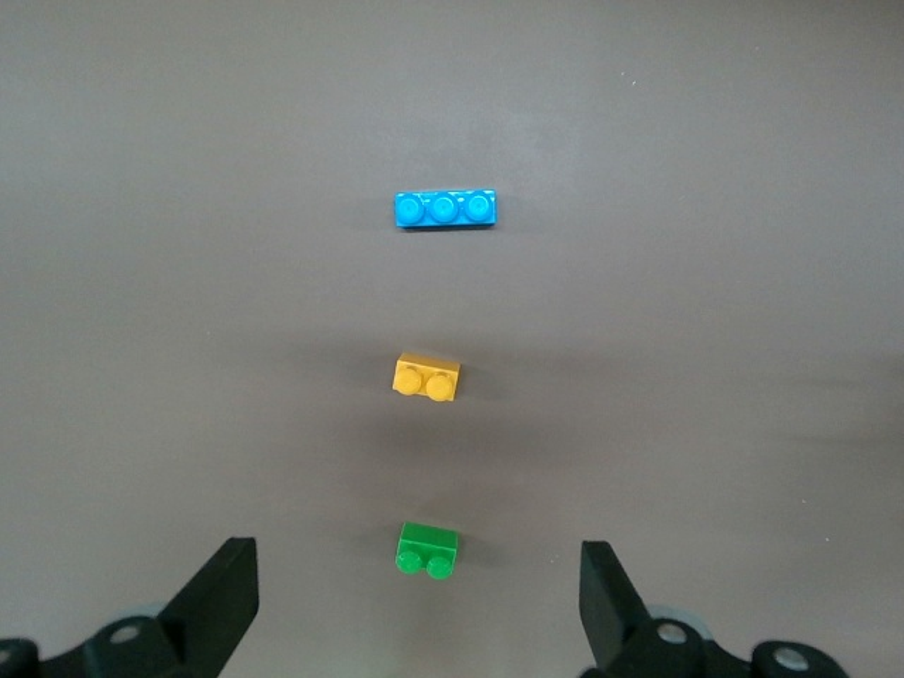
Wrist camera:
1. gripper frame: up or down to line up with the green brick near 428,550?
down
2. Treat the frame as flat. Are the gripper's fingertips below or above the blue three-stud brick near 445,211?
below
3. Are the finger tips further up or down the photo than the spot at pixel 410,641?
up
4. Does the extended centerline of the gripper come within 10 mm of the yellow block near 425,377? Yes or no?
no
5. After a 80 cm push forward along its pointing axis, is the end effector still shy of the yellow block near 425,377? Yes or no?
no
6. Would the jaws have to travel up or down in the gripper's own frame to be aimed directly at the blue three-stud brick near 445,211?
up
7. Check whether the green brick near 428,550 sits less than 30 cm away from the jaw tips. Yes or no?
no
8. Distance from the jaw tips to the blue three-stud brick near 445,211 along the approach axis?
35.1 cm
